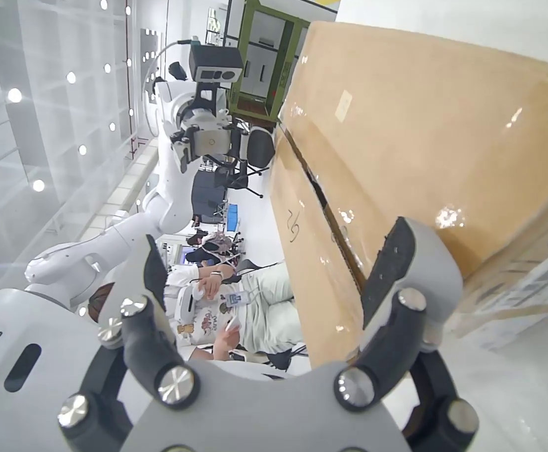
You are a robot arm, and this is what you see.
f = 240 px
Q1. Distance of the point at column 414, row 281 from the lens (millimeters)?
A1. 76 mm

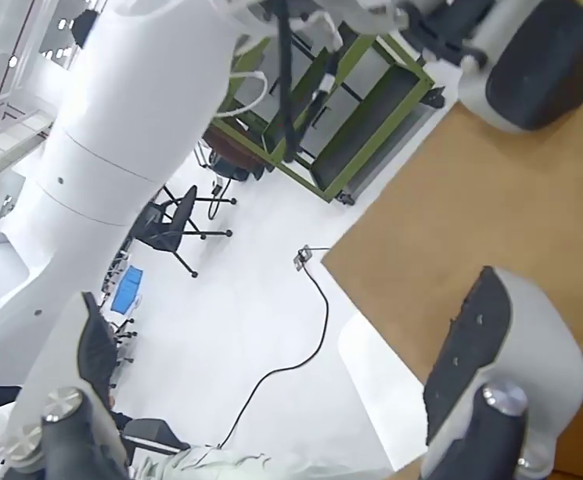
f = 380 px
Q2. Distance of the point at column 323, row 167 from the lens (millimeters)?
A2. 1867 mm

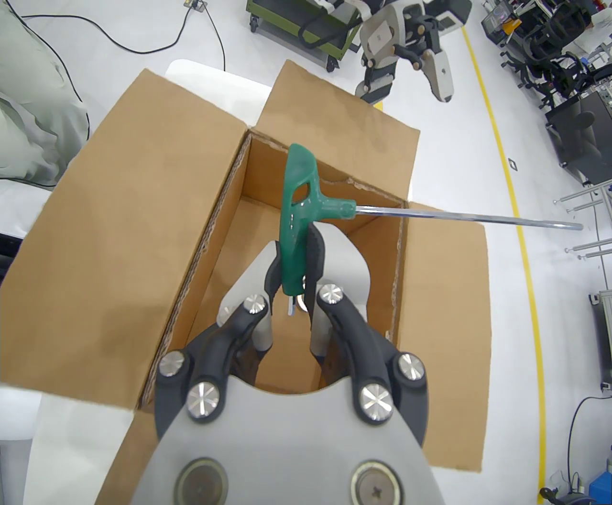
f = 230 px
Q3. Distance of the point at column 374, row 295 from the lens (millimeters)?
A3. 287 mm

